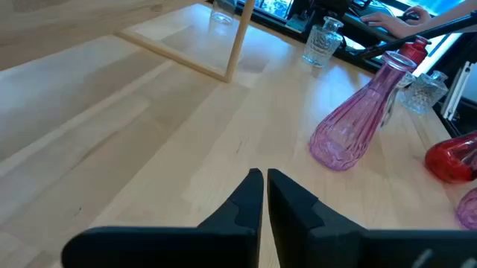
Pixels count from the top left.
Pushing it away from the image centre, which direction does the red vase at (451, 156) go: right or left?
right
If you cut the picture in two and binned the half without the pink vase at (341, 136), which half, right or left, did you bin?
left
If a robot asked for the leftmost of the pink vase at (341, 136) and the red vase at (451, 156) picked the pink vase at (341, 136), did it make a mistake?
no
